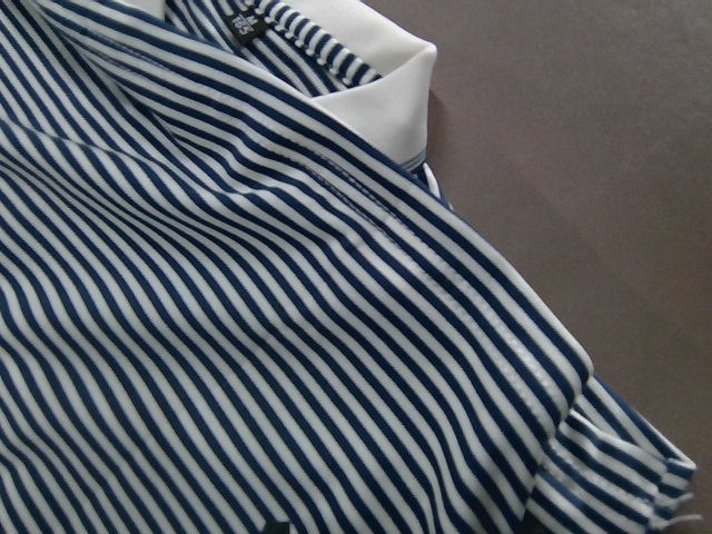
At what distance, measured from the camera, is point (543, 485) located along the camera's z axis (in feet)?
0.498

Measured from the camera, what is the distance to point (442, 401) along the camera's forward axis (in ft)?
0.522

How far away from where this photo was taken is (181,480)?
0.164m

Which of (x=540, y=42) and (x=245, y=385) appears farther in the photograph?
(x=540, y=42)

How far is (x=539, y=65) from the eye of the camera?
19.5cm

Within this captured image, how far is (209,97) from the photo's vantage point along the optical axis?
18.0cm

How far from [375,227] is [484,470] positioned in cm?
8.1

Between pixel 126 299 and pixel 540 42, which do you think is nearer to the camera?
pixel 126 299

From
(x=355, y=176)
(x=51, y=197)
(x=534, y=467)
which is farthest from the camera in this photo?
(x=51, y=197)

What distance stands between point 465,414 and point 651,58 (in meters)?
0.148

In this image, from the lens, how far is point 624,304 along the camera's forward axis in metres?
0.168

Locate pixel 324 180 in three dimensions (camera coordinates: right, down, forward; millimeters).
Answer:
(-11, -29, 174)

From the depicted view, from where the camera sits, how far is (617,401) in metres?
0.156

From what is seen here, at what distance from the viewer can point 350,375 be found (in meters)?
0.166

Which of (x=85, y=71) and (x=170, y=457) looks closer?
(x=170, y=457)

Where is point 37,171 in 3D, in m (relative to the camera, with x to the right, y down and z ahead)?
(-0.117, -0.034, 0.188)

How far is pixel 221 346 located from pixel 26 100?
0.446 feet

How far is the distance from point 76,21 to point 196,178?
0.075 meters

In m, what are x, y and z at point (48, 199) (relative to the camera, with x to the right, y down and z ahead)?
(-0.116, -0.025, 0.192)

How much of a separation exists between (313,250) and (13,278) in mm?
113

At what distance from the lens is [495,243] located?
17.9cm

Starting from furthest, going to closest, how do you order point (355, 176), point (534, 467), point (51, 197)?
1. point (51, 197)
2. point (355, 176)
3. point (534, 467)

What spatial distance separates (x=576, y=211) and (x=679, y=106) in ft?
0.181
